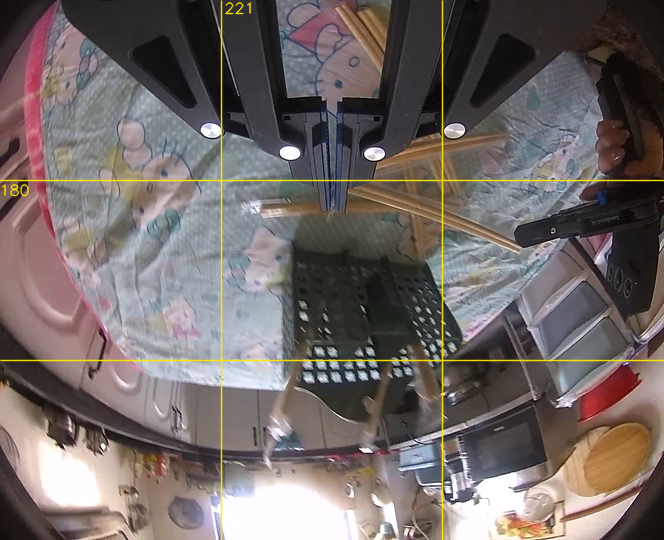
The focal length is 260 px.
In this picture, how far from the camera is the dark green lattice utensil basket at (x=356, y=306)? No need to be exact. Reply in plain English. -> From the lens, the dark green lattice utensil basket at (x=356, y=306) is about 23 centimetres away.
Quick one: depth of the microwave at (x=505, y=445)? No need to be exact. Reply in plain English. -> Relative to the camera, the microwave at (x=505, y=445) sits at a depth of 64 centimetres.
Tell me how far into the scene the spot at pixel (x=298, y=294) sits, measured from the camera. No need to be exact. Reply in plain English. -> The camera is separated from the spot at pixel (x=298, y=294) by 22 centimetres.
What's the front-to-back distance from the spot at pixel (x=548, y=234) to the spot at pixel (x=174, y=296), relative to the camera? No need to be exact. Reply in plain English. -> Taking the spot at pixel (x=548, y=234) as the reference, the spot at pixel (x=174, y=296) is farther away by 12 centimetres.
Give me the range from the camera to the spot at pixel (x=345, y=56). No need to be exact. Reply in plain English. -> By my estimate, the spot at pixel (x=345, y=56) is 13 centimetres from the camera.
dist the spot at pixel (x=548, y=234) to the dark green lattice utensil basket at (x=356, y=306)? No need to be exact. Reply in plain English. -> The segment joining the spot at pixel (x=548, y=234) and the dark green lattice utensil basket at (x=356, y=306) has a length of 19 centimetres.
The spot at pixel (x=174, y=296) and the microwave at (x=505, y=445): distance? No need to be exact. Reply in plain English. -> A straight line from the spot at pixel (x=174, y=296) to the microwave at (x=505, y=445) would be 116 centimetres long.
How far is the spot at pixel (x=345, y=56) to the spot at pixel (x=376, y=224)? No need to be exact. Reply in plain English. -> From the spot at pixel (x=345, y=56) to the spot at pixel (x=376, y=224) it is 16 centimetres.
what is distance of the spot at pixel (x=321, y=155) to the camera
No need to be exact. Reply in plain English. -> The spot at pixel (x=321, y=155) lies at roughly 8 centimetres from the camera.
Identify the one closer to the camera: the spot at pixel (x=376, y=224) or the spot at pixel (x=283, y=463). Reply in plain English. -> The spot at pixel (x=376, y=224) and the spot at pixel (x=283, y=463) differ in depth, and the closer of them is the spot at pixel (x=376, y=224).
